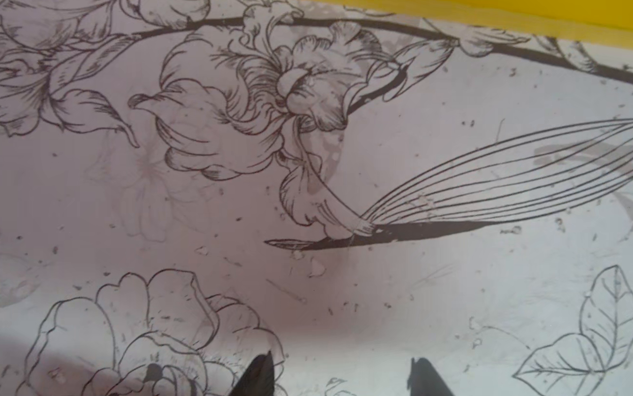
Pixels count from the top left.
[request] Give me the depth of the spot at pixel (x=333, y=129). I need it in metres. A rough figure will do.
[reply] 0.14 metres
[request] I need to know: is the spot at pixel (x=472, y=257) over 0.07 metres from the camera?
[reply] Yes
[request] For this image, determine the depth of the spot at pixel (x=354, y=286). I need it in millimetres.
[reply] 139 millimetres
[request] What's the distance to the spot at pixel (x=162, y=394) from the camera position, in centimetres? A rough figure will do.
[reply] 14 centimetres
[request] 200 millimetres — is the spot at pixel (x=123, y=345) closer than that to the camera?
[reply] Yes
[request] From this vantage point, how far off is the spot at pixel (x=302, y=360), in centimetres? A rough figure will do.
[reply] 14 centimetres
